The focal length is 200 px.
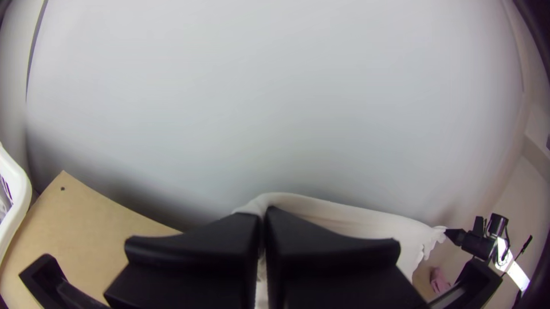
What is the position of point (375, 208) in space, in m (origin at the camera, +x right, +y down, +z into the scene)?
(0.276, 0.120, 0.409)

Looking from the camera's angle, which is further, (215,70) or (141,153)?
(141,153)

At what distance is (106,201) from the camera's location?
0.666 feet

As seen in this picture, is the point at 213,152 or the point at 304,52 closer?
the point at 304,52

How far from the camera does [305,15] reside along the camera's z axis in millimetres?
220

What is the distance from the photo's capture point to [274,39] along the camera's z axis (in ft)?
0.784

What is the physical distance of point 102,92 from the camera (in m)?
0.256

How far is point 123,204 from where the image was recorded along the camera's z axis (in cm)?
37.6

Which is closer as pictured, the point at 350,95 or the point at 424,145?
the point at 350,95

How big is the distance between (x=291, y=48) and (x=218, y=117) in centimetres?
15.0

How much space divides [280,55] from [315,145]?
0.156m

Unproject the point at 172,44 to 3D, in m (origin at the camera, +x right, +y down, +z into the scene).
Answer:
(-0.130, -0.167, 0.233)

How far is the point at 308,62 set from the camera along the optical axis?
256 millimetres

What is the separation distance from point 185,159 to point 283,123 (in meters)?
0.176

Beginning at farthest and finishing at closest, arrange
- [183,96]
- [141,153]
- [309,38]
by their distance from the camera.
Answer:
1. [141,153]
2. [183,96]
3. [309,38]

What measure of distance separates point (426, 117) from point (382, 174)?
0.526ft

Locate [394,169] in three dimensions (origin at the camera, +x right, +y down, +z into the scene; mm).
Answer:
(288, 23, 356)

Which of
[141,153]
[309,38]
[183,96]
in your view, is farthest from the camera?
[141,153]

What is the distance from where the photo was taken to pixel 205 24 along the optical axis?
0.733ft

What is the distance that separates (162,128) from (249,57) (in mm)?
179

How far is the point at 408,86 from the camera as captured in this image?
0.875ft

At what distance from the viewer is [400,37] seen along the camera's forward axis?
0.223 meters

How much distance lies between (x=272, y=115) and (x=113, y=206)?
26.7 cm
